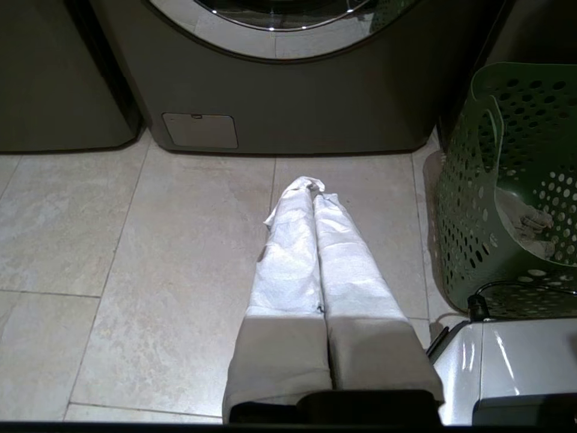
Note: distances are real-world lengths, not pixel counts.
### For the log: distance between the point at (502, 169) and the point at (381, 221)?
30.4 cm.

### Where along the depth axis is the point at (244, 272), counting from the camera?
81.7 cm.

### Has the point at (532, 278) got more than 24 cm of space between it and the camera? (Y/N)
Y.

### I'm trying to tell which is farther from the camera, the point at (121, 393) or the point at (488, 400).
The point at (121, 393).

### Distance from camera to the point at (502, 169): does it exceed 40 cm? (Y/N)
Y.

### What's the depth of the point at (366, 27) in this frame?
66.7 cm.

